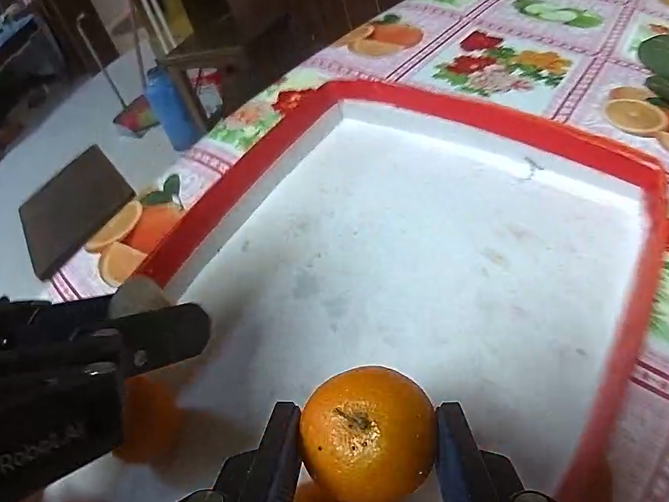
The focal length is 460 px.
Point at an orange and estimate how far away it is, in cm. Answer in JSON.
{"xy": [367, 427], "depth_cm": 10.1}
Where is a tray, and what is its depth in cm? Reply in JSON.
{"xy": [480, 251], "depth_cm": 20.4}
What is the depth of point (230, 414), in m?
0.18
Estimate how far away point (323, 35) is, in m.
1.28
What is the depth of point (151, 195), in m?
0.27
